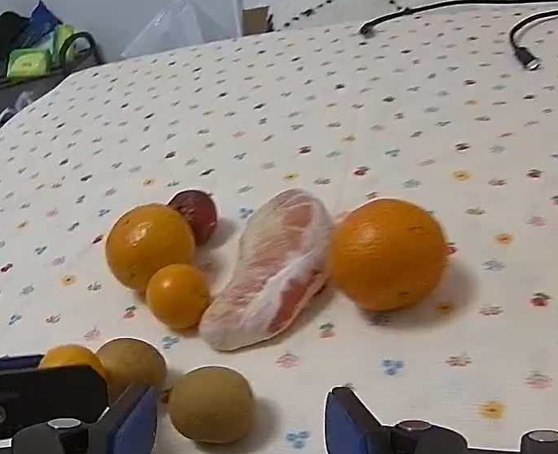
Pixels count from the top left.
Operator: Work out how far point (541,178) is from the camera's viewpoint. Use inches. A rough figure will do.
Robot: 11
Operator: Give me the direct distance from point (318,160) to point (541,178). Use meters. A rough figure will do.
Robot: 0.12
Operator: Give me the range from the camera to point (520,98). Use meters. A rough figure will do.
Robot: 0.34
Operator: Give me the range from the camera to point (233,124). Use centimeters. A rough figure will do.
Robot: 39
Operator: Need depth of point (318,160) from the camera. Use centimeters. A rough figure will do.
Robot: 33
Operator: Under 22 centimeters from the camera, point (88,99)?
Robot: Nope.
